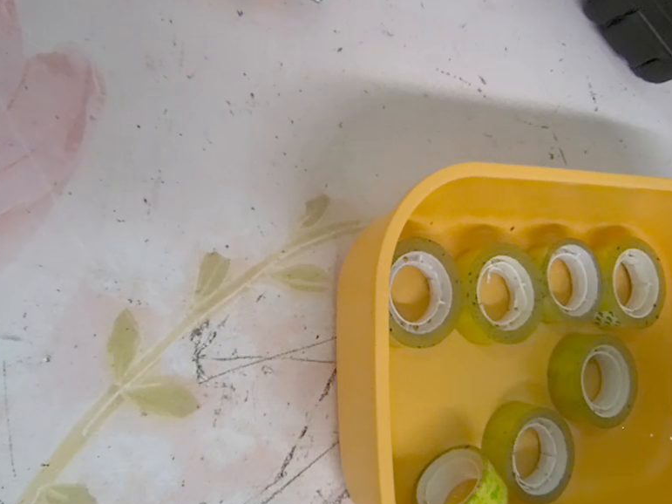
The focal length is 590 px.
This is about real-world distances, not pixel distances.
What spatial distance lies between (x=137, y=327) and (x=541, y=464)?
0.215m

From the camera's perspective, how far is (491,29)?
1.070 ft

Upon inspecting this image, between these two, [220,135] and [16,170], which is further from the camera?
[220,135]

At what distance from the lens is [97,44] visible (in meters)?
0.242

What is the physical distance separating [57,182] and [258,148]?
85 mm

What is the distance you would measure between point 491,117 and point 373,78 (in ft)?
0.235

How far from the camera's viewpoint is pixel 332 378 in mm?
270

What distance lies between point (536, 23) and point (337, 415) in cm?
23.3

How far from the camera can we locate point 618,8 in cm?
33.3

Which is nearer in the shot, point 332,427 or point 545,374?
point 332,427

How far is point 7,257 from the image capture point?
0.221 metres

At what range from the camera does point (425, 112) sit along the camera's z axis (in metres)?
0.304

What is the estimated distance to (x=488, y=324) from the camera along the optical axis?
288 millimetres

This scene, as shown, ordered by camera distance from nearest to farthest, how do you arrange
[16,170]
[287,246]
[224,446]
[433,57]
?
[16,170] < [224,446] < [287,246] < [433,57]

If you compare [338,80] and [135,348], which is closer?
[135,348]

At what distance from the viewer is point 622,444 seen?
334mm

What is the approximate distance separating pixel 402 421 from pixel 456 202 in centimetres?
10.1

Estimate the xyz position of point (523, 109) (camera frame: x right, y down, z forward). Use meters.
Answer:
(0.103, -0.073, 0.330)

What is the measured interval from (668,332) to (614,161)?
10.0 cm

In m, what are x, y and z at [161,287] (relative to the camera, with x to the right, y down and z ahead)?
(-0.073, 0.014, 0.242)

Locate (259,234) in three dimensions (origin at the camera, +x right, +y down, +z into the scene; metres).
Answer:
(-0.035, -0.007, 0.262)

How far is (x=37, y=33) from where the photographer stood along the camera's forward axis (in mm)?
234

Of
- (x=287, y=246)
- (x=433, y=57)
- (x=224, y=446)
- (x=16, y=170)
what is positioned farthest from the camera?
(x=433, y=57)
